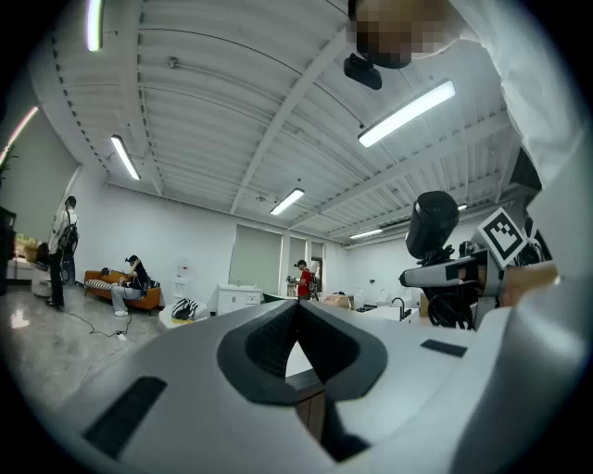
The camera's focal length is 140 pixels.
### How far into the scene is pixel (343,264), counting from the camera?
About 221.4 inches

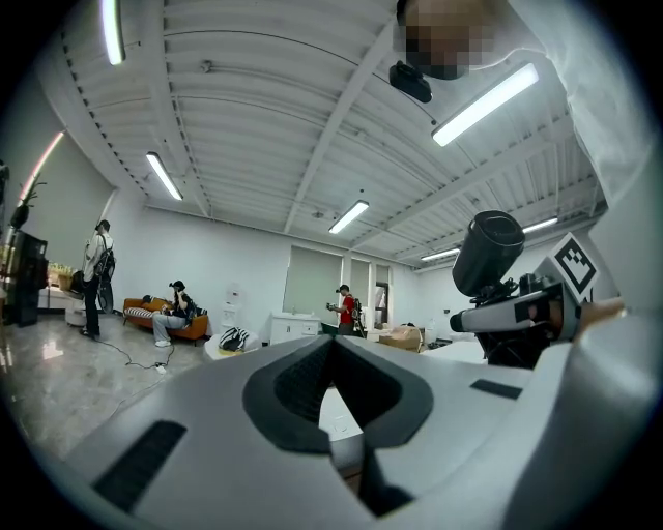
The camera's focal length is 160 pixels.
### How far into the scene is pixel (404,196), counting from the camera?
About 89.7 inches

